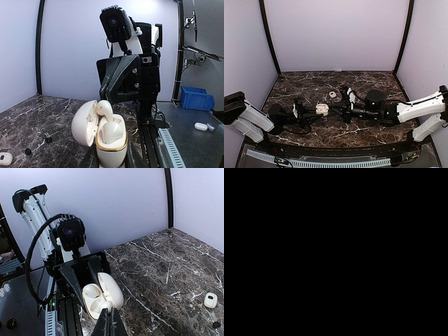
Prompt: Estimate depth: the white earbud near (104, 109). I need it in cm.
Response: 9.6 cm.

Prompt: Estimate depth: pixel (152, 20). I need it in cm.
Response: 66.1 cm.

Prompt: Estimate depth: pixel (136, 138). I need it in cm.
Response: 40.4 cm.

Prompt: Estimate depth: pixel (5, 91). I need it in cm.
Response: 52.3 cm.

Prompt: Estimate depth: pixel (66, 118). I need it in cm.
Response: 51.5 cm.

